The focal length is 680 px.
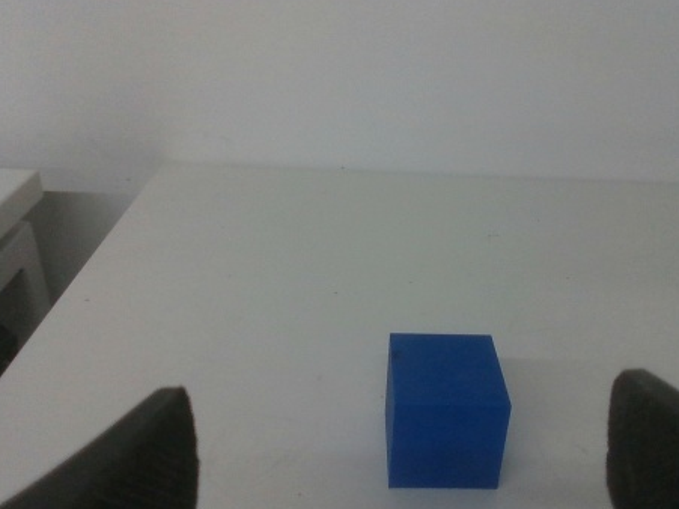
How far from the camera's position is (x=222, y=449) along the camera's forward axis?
0.338m

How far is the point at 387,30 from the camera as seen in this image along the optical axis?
0.580 meters

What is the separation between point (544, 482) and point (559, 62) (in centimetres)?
39.0

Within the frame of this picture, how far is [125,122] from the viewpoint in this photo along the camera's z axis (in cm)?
64.7

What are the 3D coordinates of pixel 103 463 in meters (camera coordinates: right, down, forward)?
(-0.031, 0.027, 0.092)

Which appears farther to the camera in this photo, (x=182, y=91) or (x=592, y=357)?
(x=182, y=91)

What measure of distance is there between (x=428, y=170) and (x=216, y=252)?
22.9 cm

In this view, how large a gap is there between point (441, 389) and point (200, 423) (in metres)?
0.133

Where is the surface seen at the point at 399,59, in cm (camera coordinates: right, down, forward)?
(5.2, -16.9, 59.0)

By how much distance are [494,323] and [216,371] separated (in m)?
0.173

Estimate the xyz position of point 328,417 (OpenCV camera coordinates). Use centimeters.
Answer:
(-0.5, 8.5, 35.5)

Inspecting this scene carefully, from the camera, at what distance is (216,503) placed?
0.309 metres

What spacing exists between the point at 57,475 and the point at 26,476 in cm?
27.0

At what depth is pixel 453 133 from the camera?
0.618 meters

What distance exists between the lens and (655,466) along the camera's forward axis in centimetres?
9.6

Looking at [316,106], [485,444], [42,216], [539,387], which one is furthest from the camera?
[42,216]

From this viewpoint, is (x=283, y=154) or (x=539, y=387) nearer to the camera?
(x=539, y=387)

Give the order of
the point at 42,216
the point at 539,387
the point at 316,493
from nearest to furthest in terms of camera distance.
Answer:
the point at 316,493, the point at 539,387, the point at 42,216

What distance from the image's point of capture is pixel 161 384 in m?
0.381

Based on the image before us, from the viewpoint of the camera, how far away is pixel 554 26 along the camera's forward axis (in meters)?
0.563

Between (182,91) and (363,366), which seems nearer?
(363,366)

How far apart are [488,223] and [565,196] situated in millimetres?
97

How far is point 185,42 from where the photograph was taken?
0.604 meters
